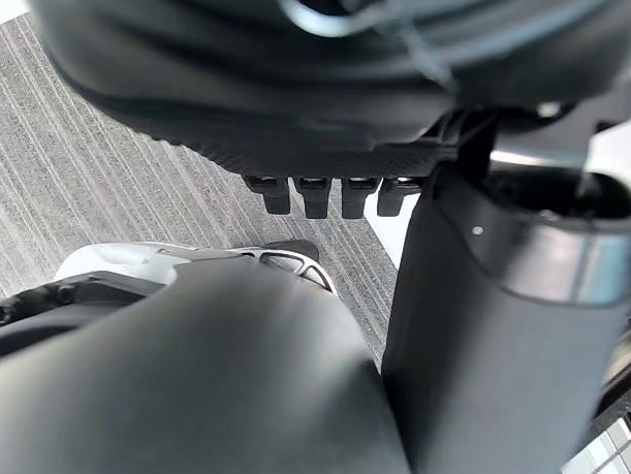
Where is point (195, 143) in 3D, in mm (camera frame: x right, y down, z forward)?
(-24, -19, 65)

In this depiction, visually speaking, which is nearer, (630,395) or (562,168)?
(562,168)

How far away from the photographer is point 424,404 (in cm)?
5.8

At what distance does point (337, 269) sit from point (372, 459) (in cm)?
56.7

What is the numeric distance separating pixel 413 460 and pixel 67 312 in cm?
19.1

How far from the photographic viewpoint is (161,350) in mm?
84

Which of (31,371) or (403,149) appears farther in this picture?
(31,371)

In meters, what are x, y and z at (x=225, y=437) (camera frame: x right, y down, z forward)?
(-0.018, 0.040, 0.062)

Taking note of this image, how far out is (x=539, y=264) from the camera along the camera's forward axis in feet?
0.130

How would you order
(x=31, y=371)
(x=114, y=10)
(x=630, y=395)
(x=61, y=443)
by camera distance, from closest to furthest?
1. (x=114, y=10)
2. (x=61, y=443)
3. (x=31, y=371)
4. (x=630, y=395)

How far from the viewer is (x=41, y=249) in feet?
1.937

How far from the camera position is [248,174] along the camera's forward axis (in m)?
0.094

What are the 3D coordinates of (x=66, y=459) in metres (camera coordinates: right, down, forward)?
(-0.068, 0.060, 0.084)

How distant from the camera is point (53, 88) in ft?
2.037

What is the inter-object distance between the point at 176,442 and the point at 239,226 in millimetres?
583

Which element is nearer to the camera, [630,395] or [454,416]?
[454,416]

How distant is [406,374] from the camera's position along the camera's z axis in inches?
2.50

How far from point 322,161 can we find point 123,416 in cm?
9.7

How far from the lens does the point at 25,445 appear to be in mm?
85

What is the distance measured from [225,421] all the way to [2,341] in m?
0.136

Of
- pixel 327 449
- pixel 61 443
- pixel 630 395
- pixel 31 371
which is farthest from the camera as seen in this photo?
pixel 630 395

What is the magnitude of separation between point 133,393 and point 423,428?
0.095 meters

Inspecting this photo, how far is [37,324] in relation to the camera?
151 mm
